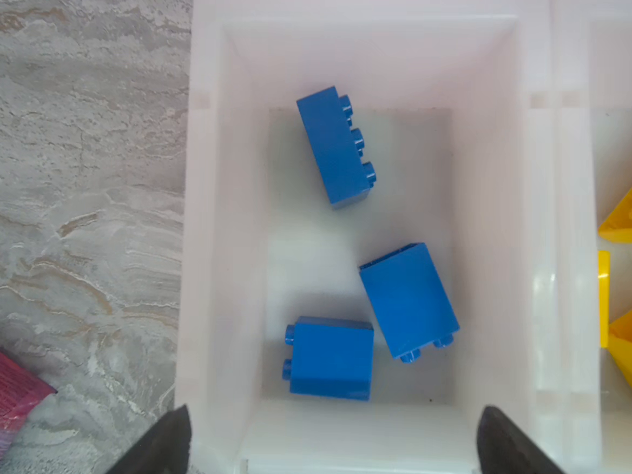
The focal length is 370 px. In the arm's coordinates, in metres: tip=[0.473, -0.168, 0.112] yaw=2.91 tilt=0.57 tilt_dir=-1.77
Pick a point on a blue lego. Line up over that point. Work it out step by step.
Blue lego: pixel (414, 314)
Going straight down, the gripper lands at: (336, 350)
Gap right in the picture ≈ 0.034 m
Gap up in the picture ≈ 0.018 m
Picture right, in the arm's axes = (cos(yaw), sin(yaw)) = (cos(2.91), sin(2.91)) = (-0.973, 0.230)
Picture up, in the arm's axes = (-sin(yaw), cos(yaw)) = (-0.230, -0.973)
Move = gap right × picture right + gap up × picture up = 0.034 × (-0.973, 0.230) + 0.018 × (-0.230, -0.973) = (-0.037, -0.010) m
New position = tip + move = (0.473, -0.168) + (-0.037, -0.010) = (0.436, -0.178) m
Distance to move = √((-0.037)² + (-0.010)²) = 0.038 m
Lined up to begin with (within 0.02 m)? 0.038 ≥ 0.02, so no
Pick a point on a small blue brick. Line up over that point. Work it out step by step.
Small blue brick: pixel (328, 368)
Going straight down, the gripper lands at: (336, 350)
Gap right in the picture ≈ -0.004 m
Gap up in the picture ≈ -0.007 m
Picture right, in the arm's axes = (cos(yaw), sin(yaw)) = (cos(2.91), sin(2.91)) = (-0.973, 0.230)
Picture up, in the arm's axes = (-sin(yaw), cos(yaw)) = (-0.230, -0.973)
Move = gap right × picture right + gap up × picture up = -0.004 × (-0.973, 0.230) + (-0.007) × (-0.230, -0.973) = (0.006, 0.006) m
New position = tip + move = (0.473, -0.168) + (0.006, 0.006) = (0.479, -0.162) m
Distance to move = √(0.006² + 0.006²) = 0.008 m
Lined up to begin with (within 0.02 m)? 0.008 < 0.02, so yes
